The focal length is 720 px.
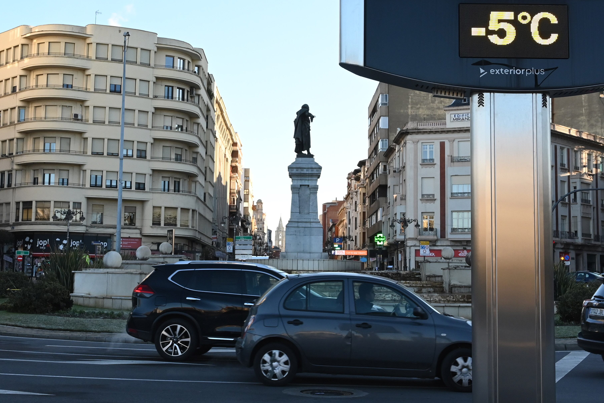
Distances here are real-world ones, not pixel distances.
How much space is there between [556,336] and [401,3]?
1395cm

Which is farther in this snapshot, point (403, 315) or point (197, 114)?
point (197, 114)

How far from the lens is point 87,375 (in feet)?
32.5

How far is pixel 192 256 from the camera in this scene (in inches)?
2696

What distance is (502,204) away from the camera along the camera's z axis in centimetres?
349

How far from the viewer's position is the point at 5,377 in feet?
31.1

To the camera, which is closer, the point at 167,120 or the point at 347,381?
the point at 347,381

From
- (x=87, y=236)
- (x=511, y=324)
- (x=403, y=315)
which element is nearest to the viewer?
(x=511, y=324)

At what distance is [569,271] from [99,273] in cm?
4913

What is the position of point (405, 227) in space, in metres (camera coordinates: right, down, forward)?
(9.21, 2.28, 63.86)

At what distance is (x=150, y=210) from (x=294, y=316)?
5853 cm

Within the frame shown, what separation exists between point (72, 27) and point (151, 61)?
24.2 feet

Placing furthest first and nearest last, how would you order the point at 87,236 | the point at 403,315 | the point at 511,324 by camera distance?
the point at 87,236 → the point at 403,315 → the point at 511,324

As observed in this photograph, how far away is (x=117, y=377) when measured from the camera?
9.74 meters

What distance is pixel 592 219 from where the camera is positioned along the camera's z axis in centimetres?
6987

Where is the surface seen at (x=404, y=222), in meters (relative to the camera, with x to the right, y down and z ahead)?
(8.15, 1.68, 57.41)

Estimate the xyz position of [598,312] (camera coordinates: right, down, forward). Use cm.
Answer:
(467, 175, 1138)

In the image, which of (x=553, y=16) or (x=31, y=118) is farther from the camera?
(x=31, y=118)

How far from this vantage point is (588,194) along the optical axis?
69929 millimetres

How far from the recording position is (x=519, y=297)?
11.3 feet

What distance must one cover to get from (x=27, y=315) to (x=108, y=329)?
5031mm

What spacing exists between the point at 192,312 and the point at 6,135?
6088cm

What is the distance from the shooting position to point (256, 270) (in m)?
12.8
